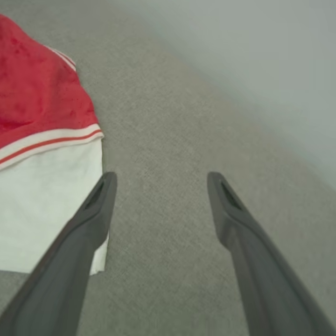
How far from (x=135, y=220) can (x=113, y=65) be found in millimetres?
195

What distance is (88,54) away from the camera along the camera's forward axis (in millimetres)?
274

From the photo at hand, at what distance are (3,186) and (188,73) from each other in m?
0.274

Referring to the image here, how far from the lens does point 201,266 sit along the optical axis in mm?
225

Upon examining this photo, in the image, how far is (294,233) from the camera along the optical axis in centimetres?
28.3

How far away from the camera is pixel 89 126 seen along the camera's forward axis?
22.6 centimetres

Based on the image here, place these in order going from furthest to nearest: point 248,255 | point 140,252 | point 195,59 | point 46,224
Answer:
point 195,59
point 140,252
point 46,224
point 248,255

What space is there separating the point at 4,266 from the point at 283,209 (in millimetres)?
301

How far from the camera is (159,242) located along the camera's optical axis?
8.60 inches

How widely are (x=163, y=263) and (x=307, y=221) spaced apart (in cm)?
20.5

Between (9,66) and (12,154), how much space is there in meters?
0.093

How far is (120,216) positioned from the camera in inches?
8.45

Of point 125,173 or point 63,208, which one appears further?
point 125,173

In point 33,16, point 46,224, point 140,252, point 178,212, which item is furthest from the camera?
point 33,16

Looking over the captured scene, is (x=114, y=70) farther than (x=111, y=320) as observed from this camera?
Yes

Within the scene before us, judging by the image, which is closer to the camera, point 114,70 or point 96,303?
point 96,303

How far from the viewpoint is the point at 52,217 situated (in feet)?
0.614

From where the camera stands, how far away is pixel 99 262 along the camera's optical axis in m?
0.191

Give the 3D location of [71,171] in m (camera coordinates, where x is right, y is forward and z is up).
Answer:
(-0.089, 0.204, -0.003)

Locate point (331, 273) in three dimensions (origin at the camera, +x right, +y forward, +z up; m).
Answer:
(0.202, 0.283, -0.130)

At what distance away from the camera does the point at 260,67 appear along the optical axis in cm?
43.3

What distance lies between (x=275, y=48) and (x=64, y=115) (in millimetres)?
376

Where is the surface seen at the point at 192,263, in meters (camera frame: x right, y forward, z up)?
(0.024, 0.222, -0.093)
